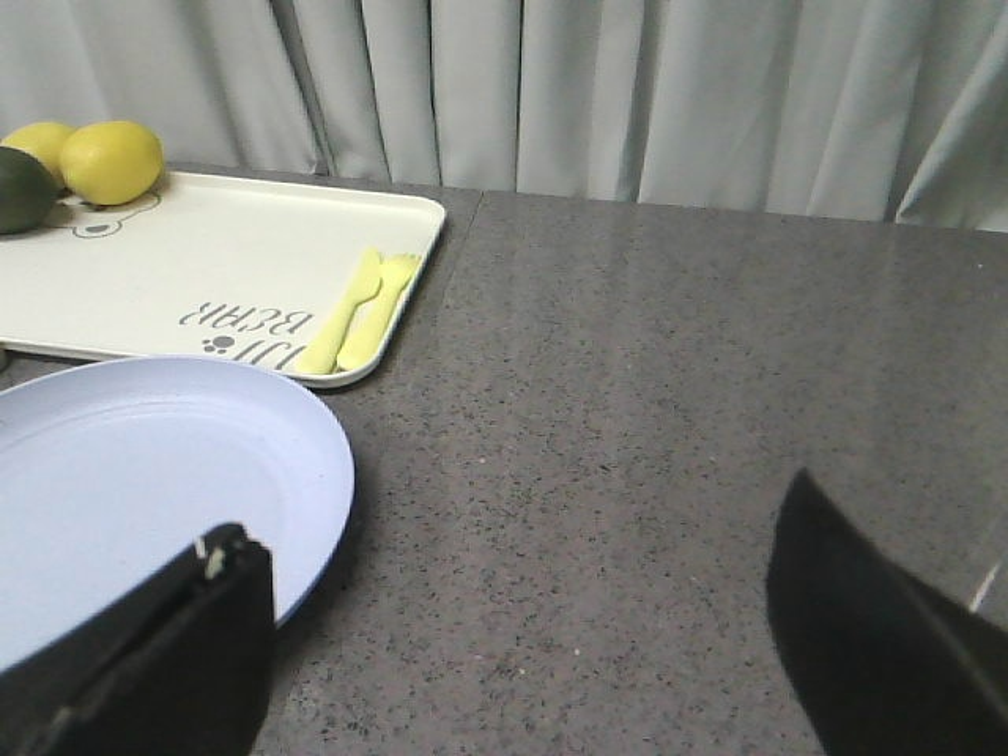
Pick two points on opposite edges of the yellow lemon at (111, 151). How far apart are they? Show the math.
Physical span: about 6.5 cm
Edges: (111, 122), (111, 203)
Span in the image = 203 - 122 = 81 px
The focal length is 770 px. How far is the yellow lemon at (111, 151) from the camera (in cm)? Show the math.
Depth = focal length * physical span / span in the image = 770 * 6.5 / 81 = 61.8 cm
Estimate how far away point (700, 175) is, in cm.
68.7
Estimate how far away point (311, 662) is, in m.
0.326
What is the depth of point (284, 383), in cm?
42.6
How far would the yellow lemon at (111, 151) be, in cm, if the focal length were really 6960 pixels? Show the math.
Depth = focal length * physical span / span in the image = 6960 * 6.5 / 81 = 558.5 cm
